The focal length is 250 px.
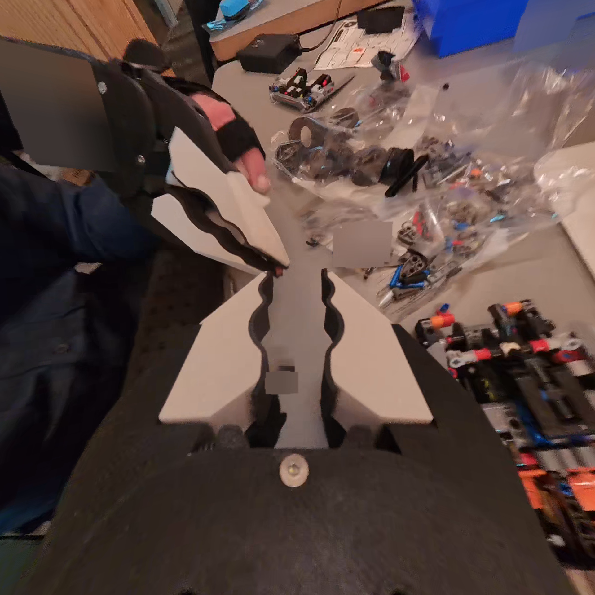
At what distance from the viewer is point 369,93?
31.2 centimetres

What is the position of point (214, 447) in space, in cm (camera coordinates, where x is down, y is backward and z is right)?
(4.0, -6.6, -2.2)

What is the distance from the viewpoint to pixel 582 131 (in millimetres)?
252

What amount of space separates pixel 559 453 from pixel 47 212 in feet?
1.742

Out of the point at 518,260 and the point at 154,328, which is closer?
the point at 518,260

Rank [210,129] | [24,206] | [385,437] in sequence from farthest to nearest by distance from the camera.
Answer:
1. [24,206]
2. [210,129]
3. [385,437]

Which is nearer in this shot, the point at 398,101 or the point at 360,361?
the point at 360,361

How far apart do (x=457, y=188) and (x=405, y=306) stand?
0.121 m

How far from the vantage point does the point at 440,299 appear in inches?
8.72

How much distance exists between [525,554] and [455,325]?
0.170m

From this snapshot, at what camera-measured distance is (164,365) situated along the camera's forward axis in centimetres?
7.6

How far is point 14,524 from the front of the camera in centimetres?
29.5

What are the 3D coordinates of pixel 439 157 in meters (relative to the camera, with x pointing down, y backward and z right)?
(-0.153, -0.273, 0.155)

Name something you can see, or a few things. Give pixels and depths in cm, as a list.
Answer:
- grey table (299, 322): 24.8 cm
- small sub-assembly (302, 90): 38.9 cm
- instruction sheet (354, 48): 42.6 cm
- blue bin (467, 25): 32.5 cm
- black box (267, 53): 44.5 cm
- black Lego chassis (515, 370): 14.4 cm

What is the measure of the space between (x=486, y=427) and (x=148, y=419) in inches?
3.27

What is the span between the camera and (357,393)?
0.069m

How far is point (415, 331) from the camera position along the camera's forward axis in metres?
0.210

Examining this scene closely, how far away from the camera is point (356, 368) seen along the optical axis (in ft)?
0.250
